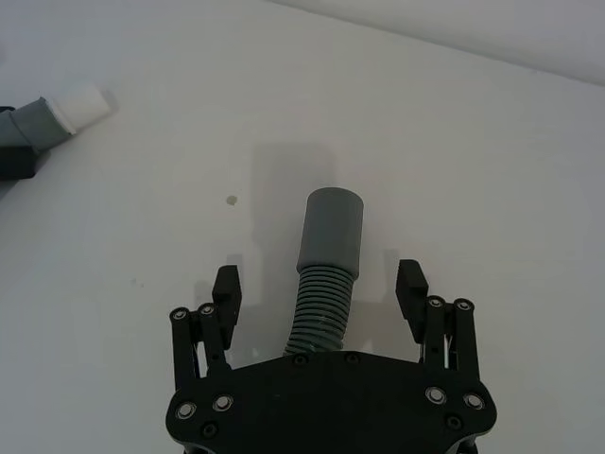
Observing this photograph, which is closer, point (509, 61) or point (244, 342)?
point (244, 342)

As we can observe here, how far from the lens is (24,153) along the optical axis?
20.0 cm

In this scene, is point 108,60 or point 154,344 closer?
point 154,344

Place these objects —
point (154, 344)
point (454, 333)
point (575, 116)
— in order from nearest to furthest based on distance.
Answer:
point (454, 333) → point (154, 344) → point (575, 116)

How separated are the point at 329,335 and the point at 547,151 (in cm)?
16.4

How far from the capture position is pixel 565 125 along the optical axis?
212mm

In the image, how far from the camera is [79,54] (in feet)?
0.849

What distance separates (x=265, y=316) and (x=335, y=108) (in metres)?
0.130

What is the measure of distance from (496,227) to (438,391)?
112 mm

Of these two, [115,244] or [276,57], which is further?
[276,57]

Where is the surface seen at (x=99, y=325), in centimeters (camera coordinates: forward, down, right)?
(17.5, 4.7, -9.7)

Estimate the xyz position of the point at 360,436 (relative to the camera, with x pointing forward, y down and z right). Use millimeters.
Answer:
(93, 53, 14)

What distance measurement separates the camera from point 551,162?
0.664ft

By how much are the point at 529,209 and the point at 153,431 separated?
0.207 metres

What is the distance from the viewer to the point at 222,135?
22.0cm

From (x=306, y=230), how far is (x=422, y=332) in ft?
0.209

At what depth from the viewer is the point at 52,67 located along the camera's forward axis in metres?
0.254

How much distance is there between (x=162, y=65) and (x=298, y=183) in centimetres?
13.4

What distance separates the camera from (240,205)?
200 mm

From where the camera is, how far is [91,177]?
21.1 cm

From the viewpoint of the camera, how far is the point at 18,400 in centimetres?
16.3

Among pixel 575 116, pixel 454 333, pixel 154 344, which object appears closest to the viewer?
pixel 454 333

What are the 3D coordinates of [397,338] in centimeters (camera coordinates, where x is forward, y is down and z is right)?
(16.7, 5.0, 4.2)
